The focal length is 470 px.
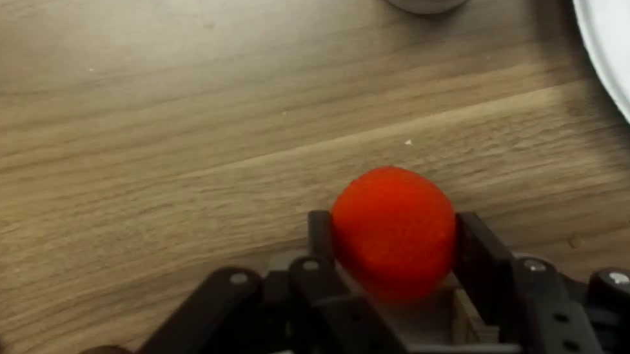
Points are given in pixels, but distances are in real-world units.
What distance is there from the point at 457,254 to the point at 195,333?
0.323 ft

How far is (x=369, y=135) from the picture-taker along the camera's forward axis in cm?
18.8

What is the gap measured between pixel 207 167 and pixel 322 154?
4.8cm

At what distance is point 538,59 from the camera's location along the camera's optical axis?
0.178m

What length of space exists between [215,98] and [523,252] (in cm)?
13.9

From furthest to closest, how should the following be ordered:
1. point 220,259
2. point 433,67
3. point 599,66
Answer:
point 220,259 → point 433,67 → point 599,66

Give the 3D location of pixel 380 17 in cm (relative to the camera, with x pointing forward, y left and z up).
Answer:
(17.9, -2.5, 6.0)

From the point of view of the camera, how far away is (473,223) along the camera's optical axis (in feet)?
0.507

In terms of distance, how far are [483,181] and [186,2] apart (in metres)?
0.136

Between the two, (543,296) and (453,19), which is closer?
(543,296)

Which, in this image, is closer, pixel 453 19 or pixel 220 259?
pixel 453 19

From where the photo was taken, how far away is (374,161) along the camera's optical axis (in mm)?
190

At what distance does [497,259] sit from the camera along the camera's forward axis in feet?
0.437

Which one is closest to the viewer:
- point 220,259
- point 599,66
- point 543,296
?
point 543,296

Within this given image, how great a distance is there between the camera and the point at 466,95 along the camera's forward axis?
182 mm

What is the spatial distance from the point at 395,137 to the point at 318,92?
0.035m

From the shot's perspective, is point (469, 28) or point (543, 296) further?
point (469, 28)

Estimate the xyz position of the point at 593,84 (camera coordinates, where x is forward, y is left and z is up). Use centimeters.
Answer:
(17.8, -10.4, 3.4)

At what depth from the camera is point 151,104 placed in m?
0.193

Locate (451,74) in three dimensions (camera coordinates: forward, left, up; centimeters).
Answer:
(18.1, -5.2, 3.9)

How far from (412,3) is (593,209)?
0.107 meters

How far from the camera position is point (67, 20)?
189 millimetres

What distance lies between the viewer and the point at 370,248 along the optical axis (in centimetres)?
15.1
